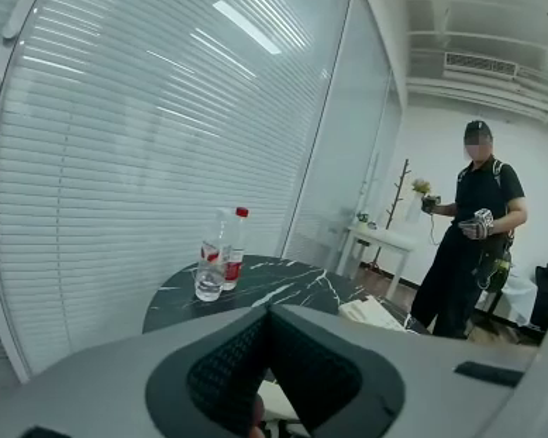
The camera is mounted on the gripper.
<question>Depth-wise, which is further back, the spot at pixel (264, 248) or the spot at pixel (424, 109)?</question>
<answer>The spot at pixel (424, 109).</answer>
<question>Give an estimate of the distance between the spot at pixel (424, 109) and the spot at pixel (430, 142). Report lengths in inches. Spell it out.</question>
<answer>Twenty-one inches.</answer>
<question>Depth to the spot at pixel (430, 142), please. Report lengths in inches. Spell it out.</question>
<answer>Ninety-eight inches.</answer>
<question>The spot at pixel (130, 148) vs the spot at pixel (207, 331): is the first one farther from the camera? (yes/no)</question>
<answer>Yes.</answer>
